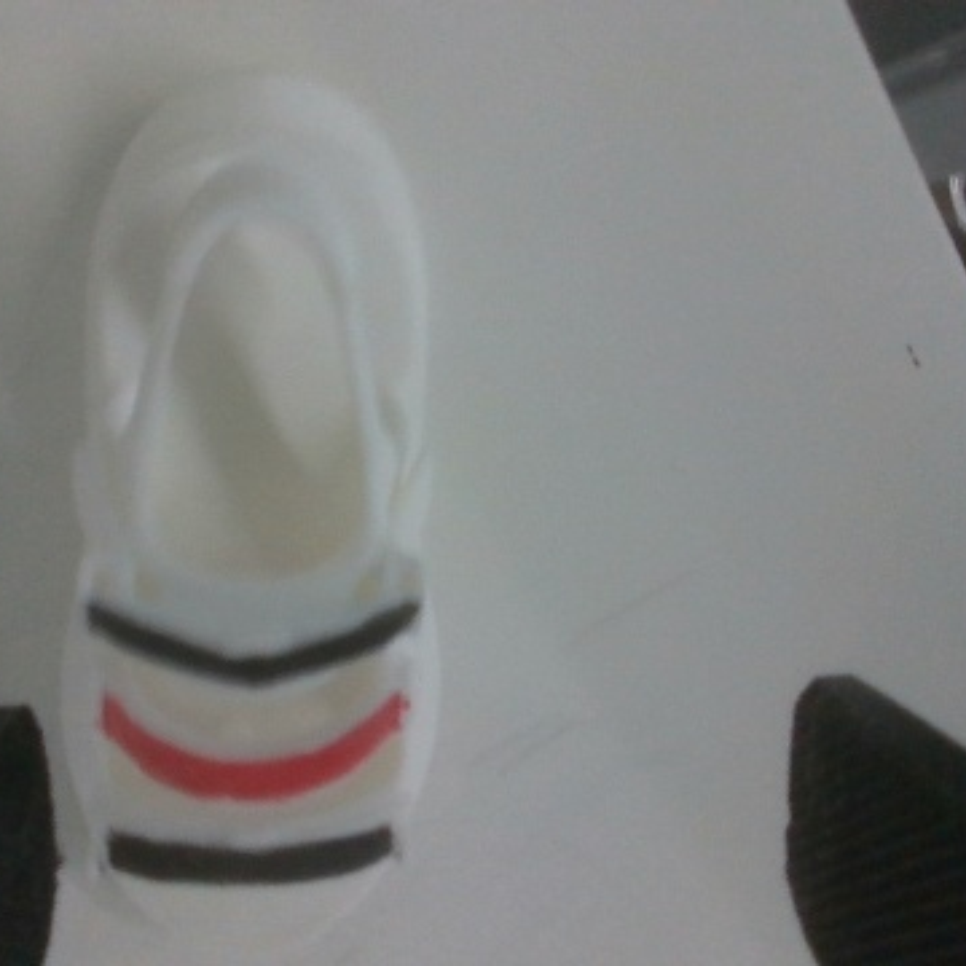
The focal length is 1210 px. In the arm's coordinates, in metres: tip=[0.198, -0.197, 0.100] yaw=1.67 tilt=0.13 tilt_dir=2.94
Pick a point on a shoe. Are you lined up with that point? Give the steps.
Shoe: pixel (250, 511)
Going straight down, the gripper lands at: (403, 618)
Offset right in the image ≈ -0.022 m
Offset up in the image ≈ 0.012 m
Image right, in the arm's axes = (cos(yaw), sin(yaw)) = (cos(1.67), sin(1.67)) = (-0.099, 0.995)
Image up, in the arm's axes = (-sin(yaw), cos(yaw)) = (-0.995, -0.099)
Move = offset right * image right + offset up * image up = -0.022 * (-0.099, 0.995) + 0.012 * (-0.995, -0.099) = (-0.010, -0.023) m
New position = tip + move = (0.198, -0.197) + (-0.010, -0.023) = (0.188, -0.220) m
Distance to move = sqrt((-0.010)^2 + (-0.023)^2) = 0.025 m
Lined up (within 0.02 m)? 0.025 >= 0.02, so no
